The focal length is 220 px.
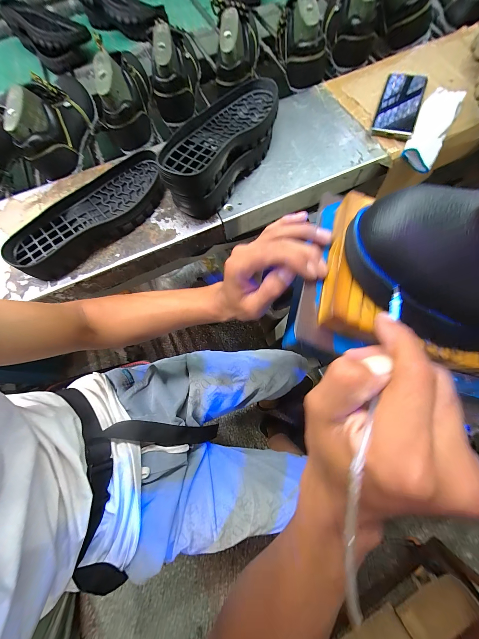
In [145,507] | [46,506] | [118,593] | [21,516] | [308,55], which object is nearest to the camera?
[21,516]

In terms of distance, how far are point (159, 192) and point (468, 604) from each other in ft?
4.22

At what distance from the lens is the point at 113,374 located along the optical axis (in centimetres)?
44.1

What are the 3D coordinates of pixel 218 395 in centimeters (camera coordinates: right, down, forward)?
(-4.3, 15.4, 44.4)

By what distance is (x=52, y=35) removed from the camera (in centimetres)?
54.4

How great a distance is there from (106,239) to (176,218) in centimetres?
12.4

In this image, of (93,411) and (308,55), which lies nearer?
(93,411)

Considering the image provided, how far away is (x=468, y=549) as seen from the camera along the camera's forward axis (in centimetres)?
78.4

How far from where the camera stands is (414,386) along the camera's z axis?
0.352ft

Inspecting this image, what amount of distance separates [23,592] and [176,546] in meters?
0.22

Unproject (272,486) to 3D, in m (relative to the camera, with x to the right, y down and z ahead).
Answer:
(0.064, 0.323, 0.423)

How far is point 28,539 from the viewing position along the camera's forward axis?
241mm

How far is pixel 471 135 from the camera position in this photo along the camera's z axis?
421 mm

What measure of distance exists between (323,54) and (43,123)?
1.859 feet

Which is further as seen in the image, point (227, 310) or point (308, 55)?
point (308, 55)

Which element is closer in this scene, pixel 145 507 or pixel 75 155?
pixel 145 507

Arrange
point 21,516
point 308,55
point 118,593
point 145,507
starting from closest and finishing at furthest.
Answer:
1. point 21,516
2. point 145,507
3. point 308,55
4. point 118,593

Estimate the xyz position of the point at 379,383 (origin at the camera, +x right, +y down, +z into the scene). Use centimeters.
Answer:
(7.5, 3.4, 11.8)

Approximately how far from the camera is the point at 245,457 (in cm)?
46.9

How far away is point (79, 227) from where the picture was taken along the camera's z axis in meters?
0.37

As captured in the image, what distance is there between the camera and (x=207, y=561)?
0.79m

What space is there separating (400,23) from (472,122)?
0.924ft

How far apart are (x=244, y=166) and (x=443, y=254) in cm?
35.5
